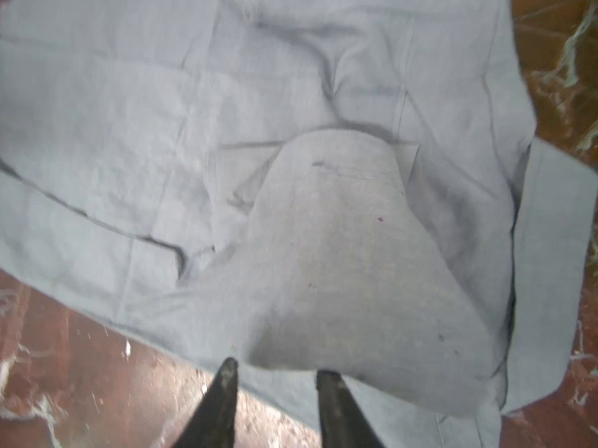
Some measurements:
Could you estimate how far the spot at pixel (x=557, y=292) is from the camera (cm)? Digits only.
18.5
Compute the depth of the spot at pixel (x=305, y=98) in camera coordinates. Answer in cm. Digits only.
24.0
Which sits further from the lens, the spot at pixel (x=362, y=142) or the spot at pixel (x=548, y=118)?
spot at pixel (x=548, y=118)
Estimate, in the real 3D scene, the distance from the spot at pixel (x=557, y=292) to the spot at pixel (x=332, y=55). Answer in cm. Digits only.
23.6
Give me the depth of the spot at pixel (x=217, y=125). Answer in cm. Digits only.
24.5
What's the z-distance of the spot at pixel (x=251, y=156) from the camera (cm)? Digits only.
22.7
What's the range from the camera to the spot at pixel (x=332, y=55) (cm)? Digits only.
23.1
